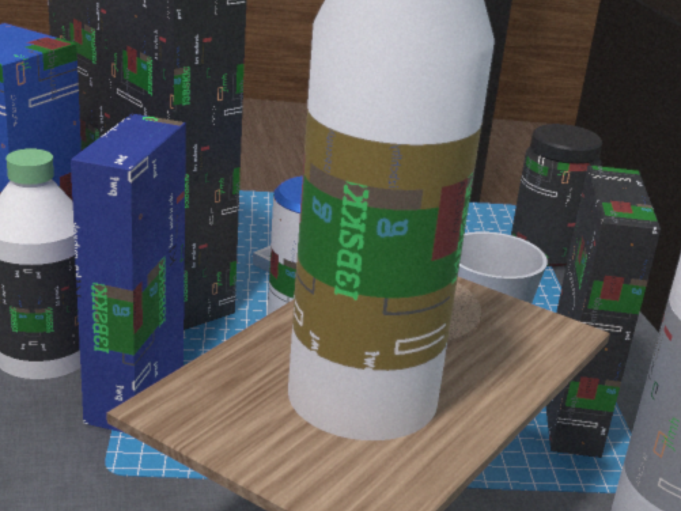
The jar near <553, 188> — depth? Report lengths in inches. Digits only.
36.4
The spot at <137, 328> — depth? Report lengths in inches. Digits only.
26.0
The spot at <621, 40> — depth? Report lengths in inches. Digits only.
88.5
